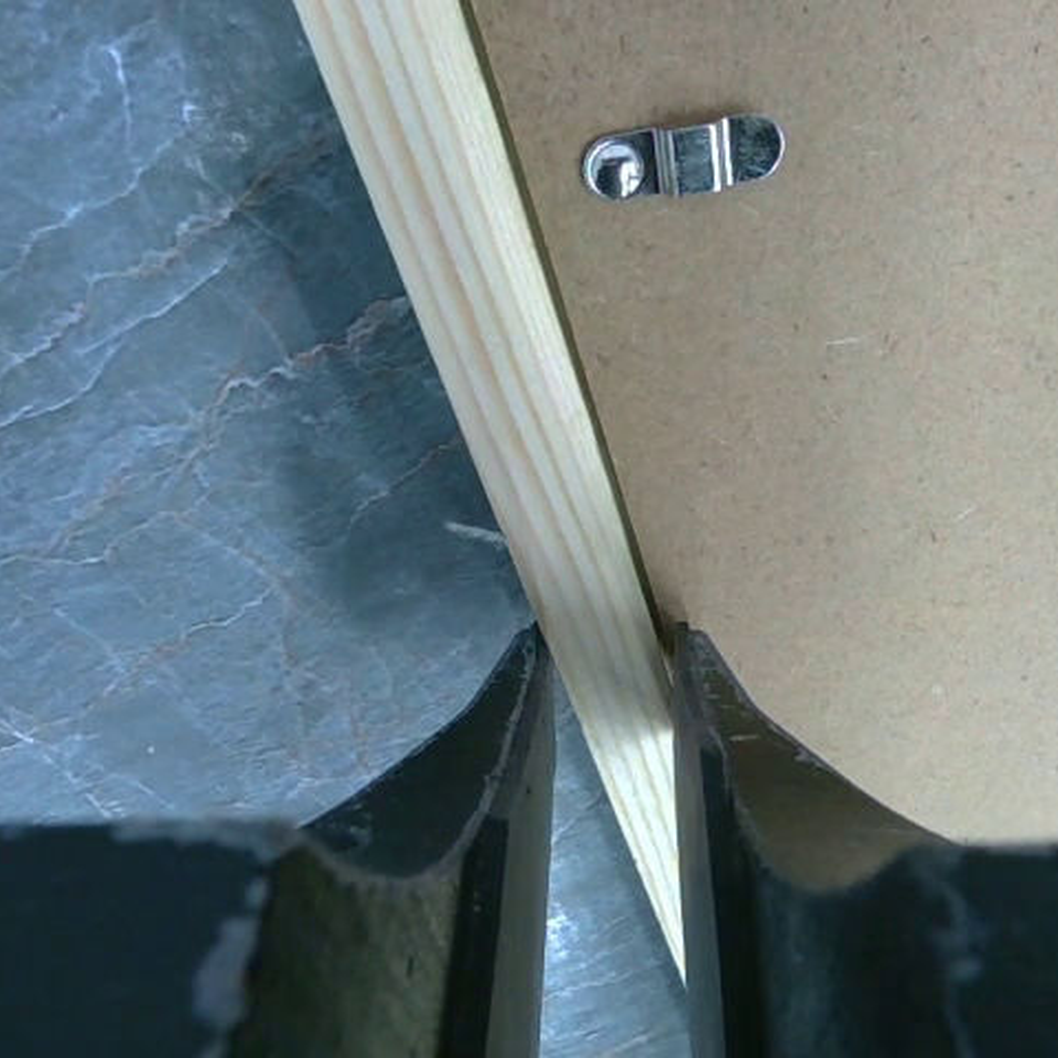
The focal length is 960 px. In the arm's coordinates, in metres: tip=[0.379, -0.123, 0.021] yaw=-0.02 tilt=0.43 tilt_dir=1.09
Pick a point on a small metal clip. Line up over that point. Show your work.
Small metal clip: at (695, 159)
Spot straight below the gripper: (616, 645)
Gap right in the image ~ 0.011 m
Gap up in the image ~ 0.072 m
Image right, in the arm's axes = (cos(yaw), sin(yaw)) = (cos(-0.02), sin(-0.02)) = (1.000, -0.020)
Image up, in the arm's axes = (-sin(yaw), cos(yaw)) = (0.020, 1.000)
Move = gap right * image right + gap up * image up = 0.011 * (1.000, -0.020) + 0.072 * (0.020, 1.000) = (0.012, 0.072) m
Target = tip + move = (0.379, -0.123) + (0.012, 0.072) = (0.391, -0.051) m
Distance to move = sqrt(0.012**2 + 0.072**2) = 0.073 m
Lined up already (within 0.02 m)? 0.073 >= 0.02, so no
